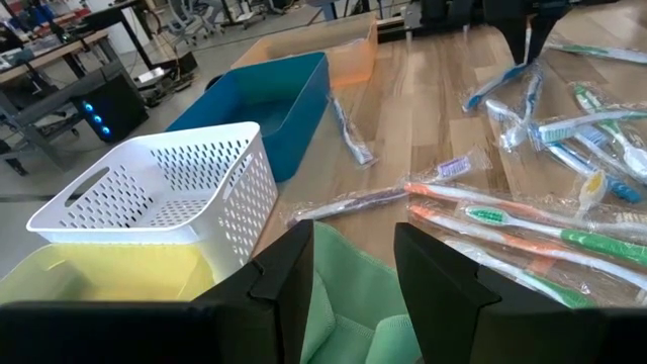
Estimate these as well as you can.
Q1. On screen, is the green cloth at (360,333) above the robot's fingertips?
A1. no

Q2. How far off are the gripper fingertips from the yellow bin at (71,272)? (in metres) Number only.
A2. 0.313

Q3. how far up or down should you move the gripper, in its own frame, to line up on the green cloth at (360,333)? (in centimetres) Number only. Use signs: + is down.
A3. +11.4

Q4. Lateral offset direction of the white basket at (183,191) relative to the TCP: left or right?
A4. left

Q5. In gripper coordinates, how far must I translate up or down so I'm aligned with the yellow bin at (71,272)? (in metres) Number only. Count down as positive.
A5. +0.121

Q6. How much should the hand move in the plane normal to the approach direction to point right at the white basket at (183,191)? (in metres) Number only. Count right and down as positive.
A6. -0.192, +0.094

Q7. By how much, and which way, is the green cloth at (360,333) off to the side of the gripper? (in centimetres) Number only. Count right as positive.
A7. +1.3

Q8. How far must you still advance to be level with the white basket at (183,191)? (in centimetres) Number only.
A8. 29.0

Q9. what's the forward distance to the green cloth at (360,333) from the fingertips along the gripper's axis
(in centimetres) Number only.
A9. 7.7

